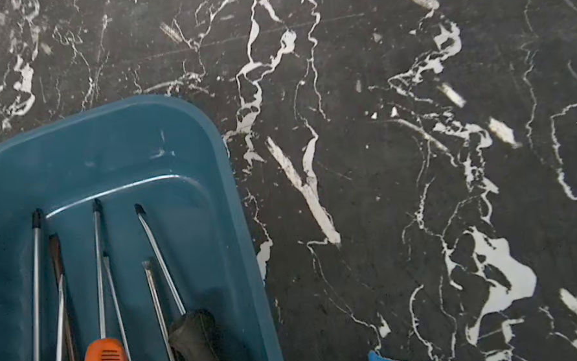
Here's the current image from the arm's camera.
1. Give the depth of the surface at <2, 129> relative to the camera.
It's 13 in away.
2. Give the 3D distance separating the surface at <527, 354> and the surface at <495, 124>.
I get 5 in.
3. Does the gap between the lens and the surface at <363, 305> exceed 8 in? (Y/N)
Y
